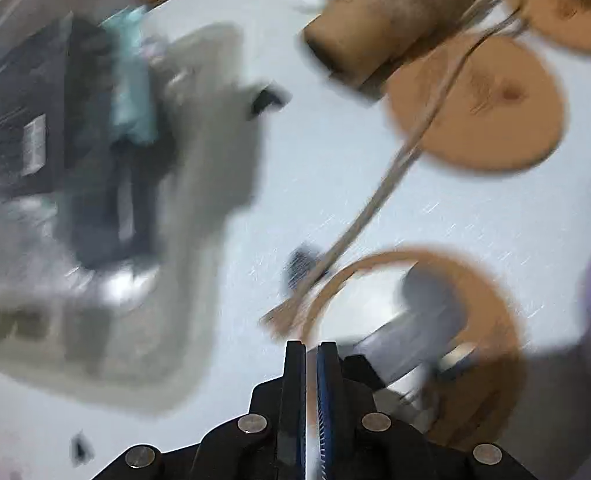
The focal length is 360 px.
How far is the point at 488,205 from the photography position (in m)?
0.150

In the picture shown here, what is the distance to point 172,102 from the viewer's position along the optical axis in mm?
260

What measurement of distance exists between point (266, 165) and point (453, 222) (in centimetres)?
11.1

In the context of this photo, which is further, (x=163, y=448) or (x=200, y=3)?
(x=200, y=3)

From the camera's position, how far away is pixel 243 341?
0.180m

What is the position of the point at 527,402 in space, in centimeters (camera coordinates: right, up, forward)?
(9.7, -6.7, 11.6)

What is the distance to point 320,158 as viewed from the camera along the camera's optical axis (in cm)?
19.6

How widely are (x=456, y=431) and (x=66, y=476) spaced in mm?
301

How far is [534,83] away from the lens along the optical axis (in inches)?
5.97

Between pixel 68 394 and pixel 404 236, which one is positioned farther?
pixel 68 394

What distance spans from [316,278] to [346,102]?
10.6 centimetres

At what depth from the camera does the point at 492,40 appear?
0.543 ft

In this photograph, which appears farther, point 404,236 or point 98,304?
point 98,304

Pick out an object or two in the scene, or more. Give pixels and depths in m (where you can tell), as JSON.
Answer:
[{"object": "tan ring", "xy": [499, 303]}, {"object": "barcode label", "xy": [27, 134]}, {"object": "teal packet", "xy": [129, 82], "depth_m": 0.189}]

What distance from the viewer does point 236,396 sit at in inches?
6.76

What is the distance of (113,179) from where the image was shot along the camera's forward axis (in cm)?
19.5

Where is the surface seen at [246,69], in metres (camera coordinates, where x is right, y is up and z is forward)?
(-0.037, 0.129, 0.248)
